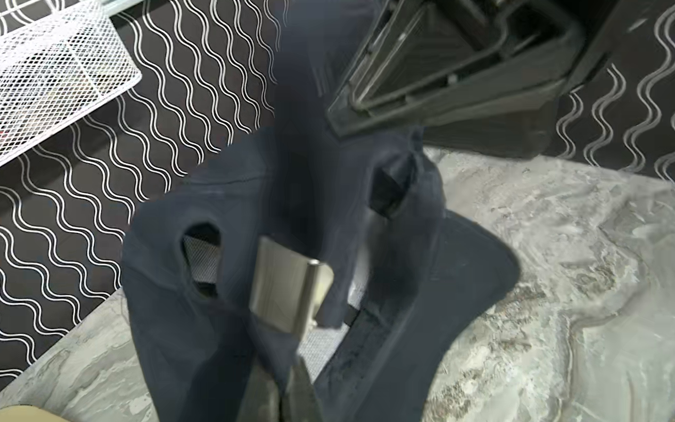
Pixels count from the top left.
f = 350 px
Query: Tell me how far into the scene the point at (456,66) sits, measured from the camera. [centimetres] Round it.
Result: approx. 12 cm
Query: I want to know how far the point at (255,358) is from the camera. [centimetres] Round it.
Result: approx. 9 cm
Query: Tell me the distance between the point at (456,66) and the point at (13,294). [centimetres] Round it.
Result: approx. 68 cm
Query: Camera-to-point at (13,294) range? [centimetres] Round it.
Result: approx. 49 cm
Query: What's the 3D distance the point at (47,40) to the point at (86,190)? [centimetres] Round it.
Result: approx. 26 cm
